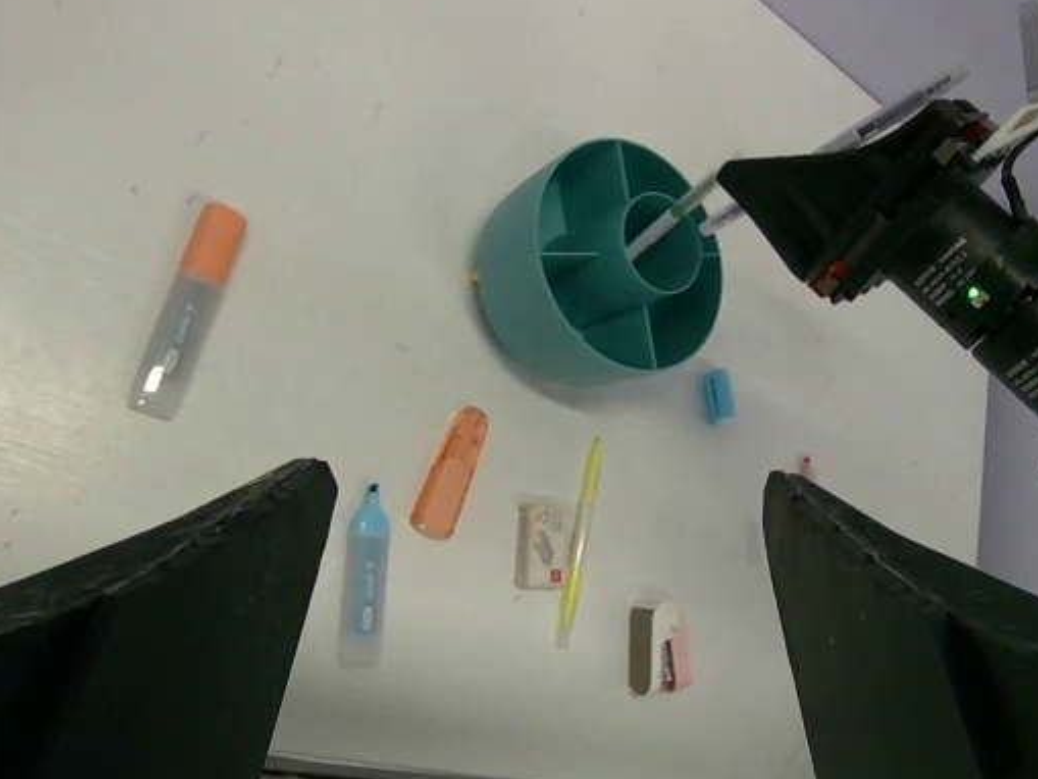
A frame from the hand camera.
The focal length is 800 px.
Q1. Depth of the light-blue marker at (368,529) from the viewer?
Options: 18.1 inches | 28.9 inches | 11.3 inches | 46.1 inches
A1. 18.1 inches

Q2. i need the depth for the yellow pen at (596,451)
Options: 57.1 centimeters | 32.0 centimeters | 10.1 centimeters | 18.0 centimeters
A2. 57.1 centimeters

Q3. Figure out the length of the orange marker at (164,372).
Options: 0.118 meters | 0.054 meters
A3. 0.118 meters

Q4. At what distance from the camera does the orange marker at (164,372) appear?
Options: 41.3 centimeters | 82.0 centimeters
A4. 41.3 centimeters

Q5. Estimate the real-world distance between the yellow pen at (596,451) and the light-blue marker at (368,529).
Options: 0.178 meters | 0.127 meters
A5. 0.178 meters

